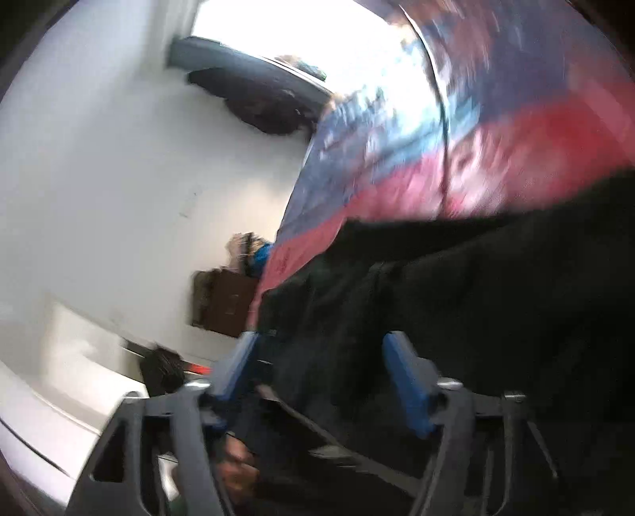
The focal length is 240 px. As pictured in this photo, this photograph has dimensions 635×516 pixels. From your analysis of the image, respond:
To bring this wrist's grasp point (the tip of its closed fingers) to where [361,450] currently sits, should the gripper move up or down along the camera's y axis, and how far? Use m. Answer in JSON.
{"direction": "down", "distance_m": 0.111}

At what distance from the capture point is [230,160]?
2.062 m

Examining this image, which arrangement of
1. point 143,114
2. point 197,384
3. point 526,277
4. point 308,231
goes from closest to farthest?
point 197,384
point 526,277
point 308,231
point 143,114

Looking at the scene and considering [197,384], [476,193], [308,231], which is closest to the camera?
[197,384]

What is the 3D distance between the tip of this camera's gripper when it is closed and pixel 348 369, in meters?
0.100

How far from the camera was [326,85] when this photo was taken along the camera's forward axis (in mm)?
2281

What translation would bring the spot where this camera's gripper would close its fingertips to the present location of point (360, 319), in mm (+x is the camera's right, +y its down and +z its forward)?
(36, 6, 92)

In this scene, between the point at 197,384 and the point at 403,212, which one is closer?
the point at 197,384

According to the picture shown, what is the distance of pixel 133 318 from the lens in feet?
4.915

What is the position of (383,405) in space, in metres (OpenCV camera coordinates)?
(0.050, 0.104, 0.169)

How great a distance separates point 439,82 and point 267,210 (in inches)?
80.70

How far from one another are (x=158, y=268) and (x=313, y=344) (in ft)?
6.156

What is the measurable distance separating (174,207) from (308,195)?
1.665 m

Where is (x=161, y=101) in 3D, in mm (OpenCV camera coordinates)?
(-1631, -1777, 1660)

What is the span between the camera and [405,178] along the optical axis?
29.6 centimetres

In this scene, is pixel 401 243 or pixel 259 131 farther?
pixel 259 131

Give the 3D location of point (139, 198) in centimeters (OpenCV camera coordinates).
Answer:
(-152.1, -62.9, 159.2)

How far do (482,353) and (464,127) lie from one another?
0.256m

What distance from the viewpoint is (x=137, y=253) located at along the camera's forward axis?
1.568 metres

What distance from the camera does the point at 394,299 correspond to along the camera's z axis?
205 millimetres

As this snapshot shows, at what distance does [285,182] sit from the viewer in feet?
7.663

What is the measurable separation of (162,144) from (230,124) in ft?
2.386

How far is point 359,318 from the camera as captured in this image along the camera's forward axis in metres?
0.222

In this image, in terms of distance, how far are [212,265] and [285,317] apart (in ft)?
5.693

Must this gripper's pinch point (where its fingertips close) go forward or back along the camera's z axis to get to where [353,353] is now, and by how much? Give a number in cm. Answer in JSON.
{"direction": "forward", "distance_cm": 8.5}

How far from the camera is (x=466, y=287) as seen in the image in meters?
0.148
